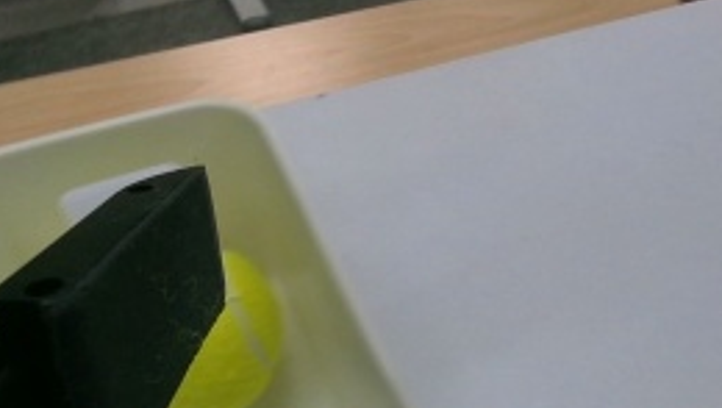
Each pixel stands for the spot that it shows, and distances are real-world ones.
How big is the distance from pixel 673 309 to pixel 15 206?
26.8cm

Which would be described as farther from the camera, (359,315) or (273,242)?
(273,242)

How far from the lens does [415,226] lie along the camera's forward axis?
0.988ft

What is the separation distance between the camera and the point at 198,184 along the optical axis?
93 mm

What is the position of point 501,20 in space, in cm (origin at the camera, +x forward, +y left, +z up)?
(45.9, -10.8, 13.9)

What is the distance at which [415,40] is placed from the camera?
0.44 m

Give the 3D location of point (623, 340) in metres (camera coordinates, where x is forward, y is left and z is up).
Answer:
(0.256, -0.119, -0.061)

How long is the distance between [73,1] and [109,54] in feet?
0.82

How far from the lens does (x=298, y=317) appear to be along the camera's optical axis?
24.4cm

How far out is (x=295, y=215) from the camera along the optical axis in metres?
0.19

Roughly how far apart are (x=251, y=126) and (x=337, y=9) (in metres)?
1.56

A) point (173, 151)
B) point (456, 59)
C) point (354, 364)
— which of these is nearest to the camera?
point (354, 364)

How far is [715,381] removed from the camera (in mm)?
241

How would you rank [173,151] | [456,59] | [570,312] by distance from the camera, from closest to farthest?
[173,151] → [570,312] → [456,59]

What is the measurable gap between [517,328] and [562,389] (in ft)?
0.11

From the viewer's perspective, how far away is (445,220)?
30.3cm

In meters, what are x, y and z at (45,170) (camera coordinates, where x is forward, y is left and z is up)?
(0.208, 0.099, 0.010)

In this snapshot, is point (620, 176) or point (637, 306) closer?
point (637, 306)

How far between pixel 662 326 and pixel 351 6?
1560mm

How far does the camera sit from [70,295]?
6.7 centimetres

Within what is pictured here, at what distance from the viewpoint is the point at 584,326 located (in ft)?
0.86

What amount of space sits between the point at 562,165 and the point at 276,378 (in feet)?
0.63

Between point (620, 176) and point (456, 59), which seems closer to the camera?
point (620, 176)
